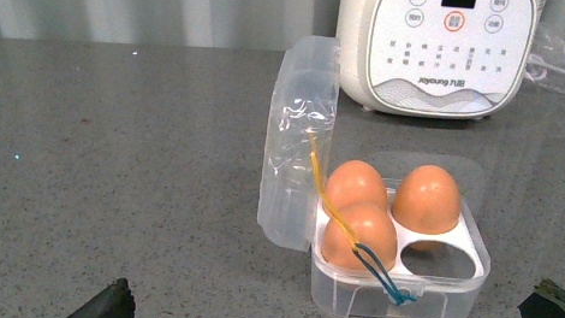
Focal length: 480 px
Prompt: distance left right from fingers to the box at 400,295? Use a full sentence.
Response: To be in line with the box at 400,295, the fingertips should slide 2.0 inches right.

Prompt: how far ahead of the gripper tips is the box at 400,295 along its axis
Use a full sentence.
Response: The remaining forward travel before the fingers are even with the box at 400,295 is 4.5 inches.

